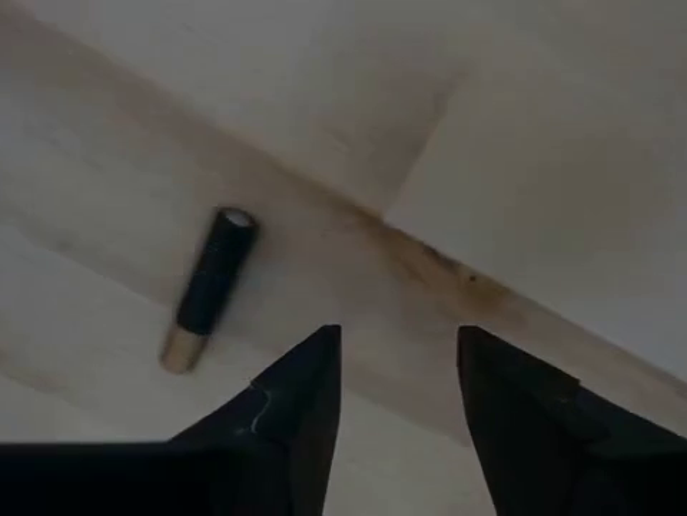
The spot at pixel (50, 437) or the spot at pixel (358, 69): which one is nearer the camera?
A) the spot at pixel (358, 69) B) the spot at pixel (50, 437)
A
Is the spot at pixel (554, 73) or is the spot at pixel (271, 357) the farther one from the camera?
A) the spot at pixel (271, 357) B) the spot at pixel (554, 73)
A
How much distance separates the camera from the spot at pixel (309, 361)?
A) 8.2 centimeters B) 3.9 centimeters
A
I need the actual distance from the spot at pixel (285, 293) to the spot at pixel (50, 437), not the on-screen one.
A) 20.6 centimeters B) 2.1 centimeters C) 4.6 centimeters D) 9.7 centimeters
D
